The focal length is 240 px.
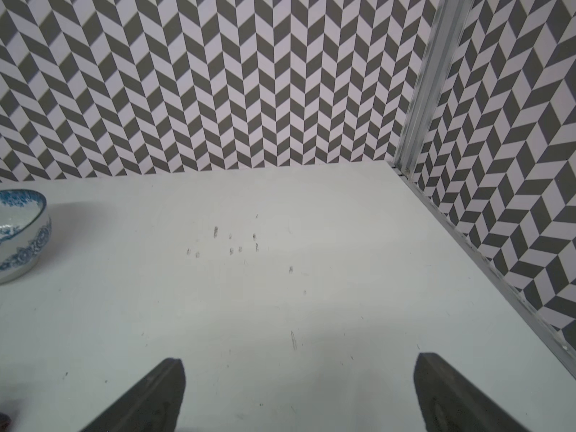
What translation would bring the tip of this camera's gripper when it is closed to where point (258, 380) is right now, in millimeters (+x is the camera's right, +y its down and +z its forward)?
(-26, 66, 91)

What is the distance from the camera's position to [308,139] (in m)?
0.48

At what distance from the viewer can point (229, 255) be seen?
0.28 m

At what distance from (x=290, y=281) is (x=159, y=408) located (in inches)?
7.33

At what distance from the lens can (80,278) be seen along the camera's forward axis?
25.1cm

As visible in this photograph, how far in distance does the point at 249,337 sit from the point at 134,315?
4.44 inches

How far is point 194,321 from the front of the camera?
0.714 feet

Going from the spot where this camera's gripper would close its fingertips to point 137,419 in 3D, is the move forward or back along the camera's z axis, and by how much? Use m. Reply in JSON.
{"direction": "back", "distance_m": 0.028}

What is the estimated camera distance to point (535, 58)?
0.29 meters

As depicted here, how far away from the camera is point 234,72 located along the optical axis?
1.300 feet

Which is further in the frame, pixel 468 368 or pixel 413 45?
pixel 413 45

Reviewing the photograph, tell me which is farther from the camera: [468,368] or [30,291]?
[30,291]

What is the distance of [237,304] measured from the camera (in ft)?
0.76

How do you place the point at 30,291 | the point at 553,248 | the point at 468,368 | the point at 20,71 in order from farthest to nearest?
the point at 20,71 → the point at 553,248 → the point at 30,291 → the point at 468,368

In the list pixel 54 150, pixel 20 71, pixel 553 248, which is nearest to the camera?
pixel 553 248

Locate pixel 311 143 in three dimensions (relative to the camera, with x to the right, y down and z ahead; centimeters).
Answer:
(4.7, -13.2, 47.9)

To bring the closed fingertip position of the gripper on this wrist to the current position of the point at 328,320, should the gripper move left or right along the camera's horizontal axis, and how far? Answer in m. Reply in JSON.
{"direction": "right", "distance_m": 0.035}

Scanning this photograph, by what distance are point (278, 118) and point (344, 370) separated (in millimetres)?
384

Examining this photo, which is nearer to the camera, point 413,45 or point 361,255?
point 361,255

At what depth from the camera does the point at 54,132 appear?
15.17 inches

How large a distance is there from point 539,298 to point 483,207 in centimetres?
12.7

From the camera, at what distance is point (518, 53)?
0.31 m

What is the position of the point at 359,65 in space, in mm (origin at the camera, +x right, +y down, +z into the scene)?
(121, -238, 422)

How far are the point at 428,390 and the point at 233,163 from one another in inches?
17.42

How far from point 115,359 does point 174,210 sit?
20.0 centimetres

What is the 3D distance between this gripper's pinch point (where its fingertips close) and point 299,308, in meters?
0.14

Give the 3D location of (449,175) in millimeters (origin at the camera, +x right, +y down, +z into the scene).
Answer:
(273, -64, 420)
